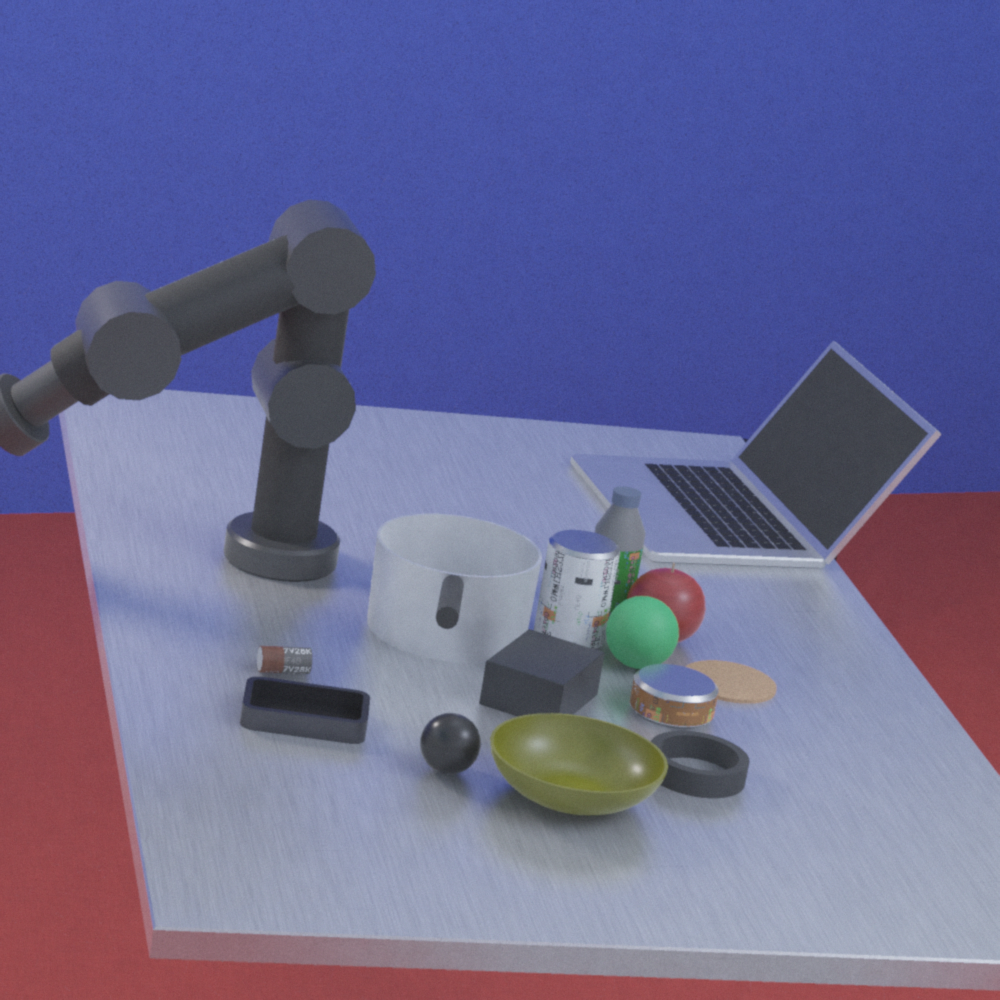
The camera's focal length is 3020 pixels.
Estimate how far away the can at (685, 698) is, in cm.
291.3
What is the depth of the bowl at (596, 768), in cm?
279.3
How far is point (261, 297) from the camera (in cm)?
304.2
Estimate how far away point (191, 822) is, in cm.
261.9
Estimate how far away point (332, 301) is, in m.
3.075
